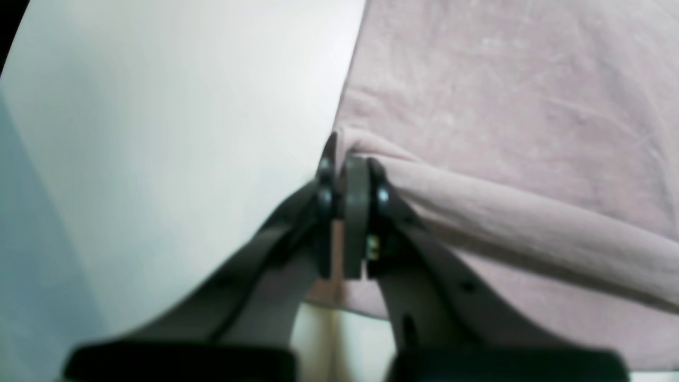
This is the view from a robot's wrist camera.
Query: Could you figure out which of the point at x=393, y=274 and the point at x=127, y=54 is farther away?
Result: the point at x=127, y=54
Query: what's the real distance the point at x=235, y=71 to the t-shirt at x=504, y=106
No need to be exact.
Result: ~15 centimetres
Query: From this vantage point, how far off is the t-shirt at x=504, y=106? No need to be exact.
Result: ~16 centimetres
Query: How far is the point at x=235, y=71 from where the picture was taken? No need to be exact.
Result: ~16 centimetres
